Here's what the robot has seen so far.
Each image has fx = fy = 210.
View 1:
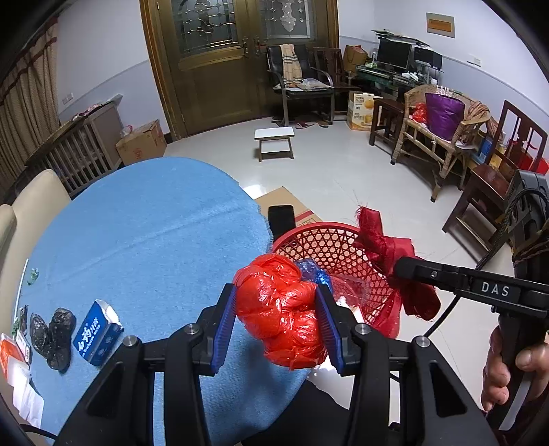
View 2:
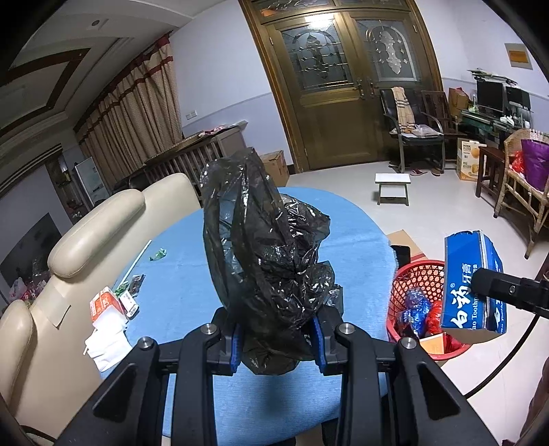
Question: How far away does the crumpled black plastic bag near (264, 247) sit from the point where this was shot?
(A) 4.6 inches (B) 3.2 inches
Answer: B

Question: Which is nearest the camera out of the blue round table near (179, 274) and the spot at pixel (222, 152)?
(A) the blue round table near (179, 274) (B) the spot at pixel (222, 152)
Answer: A

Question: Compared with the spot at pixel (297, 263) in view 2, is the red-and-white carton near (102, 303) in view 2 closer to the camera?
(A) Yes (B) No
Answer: B

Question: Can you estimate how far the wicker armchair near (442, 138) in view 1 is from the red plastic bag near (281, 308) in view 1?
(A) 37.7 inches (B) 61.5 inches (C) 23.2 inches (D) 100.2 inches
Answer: B

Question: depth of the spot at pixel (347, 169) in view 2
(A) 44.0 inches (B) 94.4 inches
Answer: B

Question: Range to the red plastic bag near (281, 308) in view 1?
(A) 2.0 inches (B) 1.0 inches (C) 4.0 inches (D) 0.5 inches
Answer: C

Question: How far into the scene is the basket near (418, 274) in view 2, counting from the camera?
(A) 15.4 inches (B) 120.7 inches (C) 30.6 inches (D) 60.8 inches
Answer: A

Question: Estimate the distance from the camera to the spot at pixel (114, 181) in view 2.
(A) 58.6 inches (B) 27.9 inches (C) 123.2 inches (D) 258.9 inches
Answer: C

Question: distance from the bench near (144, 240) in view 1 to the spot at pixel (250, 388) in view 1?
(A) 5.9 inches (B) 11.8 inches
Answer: B

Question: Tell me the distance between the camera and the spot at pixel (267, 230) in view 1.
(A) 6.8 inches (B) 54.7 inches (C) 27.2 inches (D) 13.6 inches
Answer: D

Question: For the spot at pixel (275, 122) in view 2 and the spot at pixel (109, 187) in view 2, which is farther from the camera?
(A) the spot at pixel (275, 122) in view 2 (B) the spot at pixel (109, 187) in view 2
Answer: B

